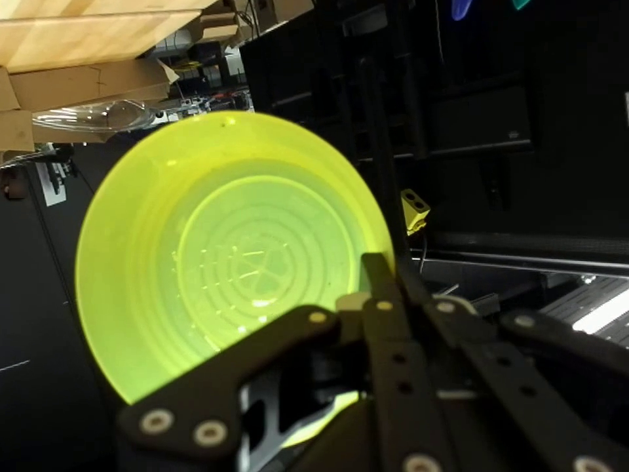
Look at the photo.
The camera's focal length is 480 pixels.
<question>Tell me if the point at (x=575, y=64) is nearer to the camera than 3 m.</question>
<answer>yes</answer>
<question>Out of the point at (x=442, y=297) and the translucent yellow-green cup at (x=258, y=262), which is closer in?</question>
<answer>the point at (x=442, y=297)</answer>
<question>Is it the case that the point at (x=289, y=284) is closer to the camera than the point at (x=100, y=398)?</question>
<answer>yes</answer>
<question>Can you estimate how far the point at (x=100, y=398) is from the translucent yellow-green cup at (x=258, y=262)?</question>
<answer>roughly 6.176 m</answer>
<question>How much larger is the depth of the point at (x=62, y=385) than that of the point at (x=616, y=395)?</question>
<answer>roughly 5.275 m</answer>
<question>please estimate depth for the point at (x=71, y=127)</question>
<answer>roughly 1.157 m</answer>
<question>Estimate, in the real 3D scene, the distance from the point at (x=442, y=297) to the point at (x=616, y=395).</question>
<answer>roughly 0.044 m</answer>
